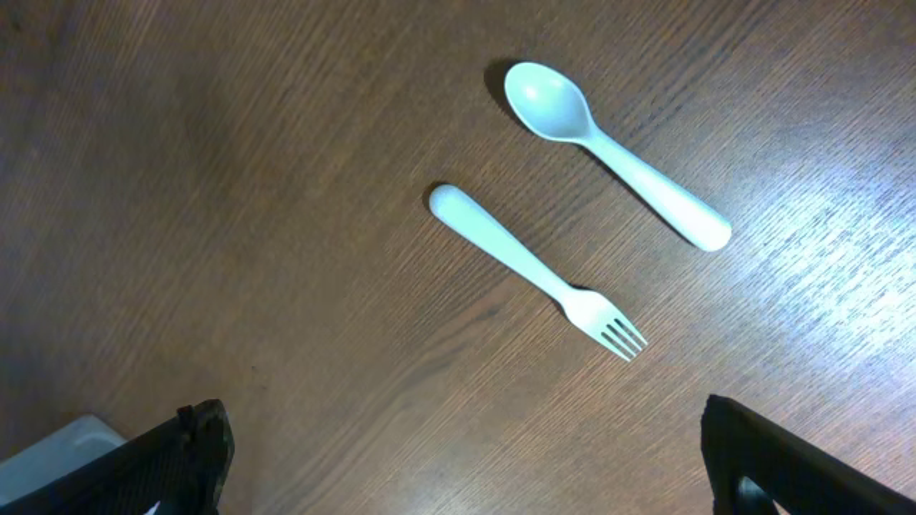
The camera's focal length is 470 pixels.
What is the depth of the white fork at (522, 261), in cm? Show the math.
True size ≈ 16.8 cm
Edge pixels: (431, 193), (641, 349)
Size in the image = sqrt((641 - 431)^2 + (349 - 193)^2) = 262 px
Depth = focal length * true size / size in the image = 470 * 16.8 / 262 = 30.1 cm
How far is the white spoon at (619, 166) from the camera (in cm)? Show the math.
True size ≈ 15.6 cm
Edge pixels: (511, 70), (712, 249)
Size in the image = sqrt((712 - 511)^2 + (249 - 70)^2) = 269 px
Depth = focal length * true size / size in the image = 470 * 15.6 / 269 = 27.3 cm
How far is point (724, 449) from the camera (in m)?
0.086
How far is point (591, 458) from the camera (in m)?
0.326
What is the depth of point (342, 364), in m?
0.326
